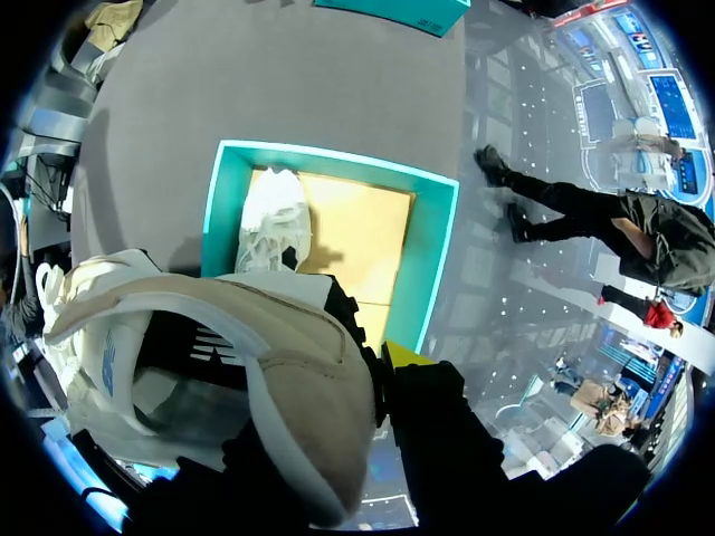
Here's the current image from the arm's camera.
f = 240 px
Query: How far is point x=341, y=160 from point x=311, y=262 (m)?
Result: 0.198 metres
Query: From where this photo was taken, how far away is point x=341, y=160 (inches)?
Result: 10.0 inches
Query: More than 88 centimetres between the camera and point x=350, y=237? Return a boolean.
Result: False
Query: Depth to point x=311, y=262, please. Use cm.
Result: 39.8 centimetres
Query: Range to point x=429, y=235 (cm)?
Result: 33.1 centimetres
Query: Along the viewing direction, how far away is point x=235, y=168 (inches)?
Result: 10.7 inches
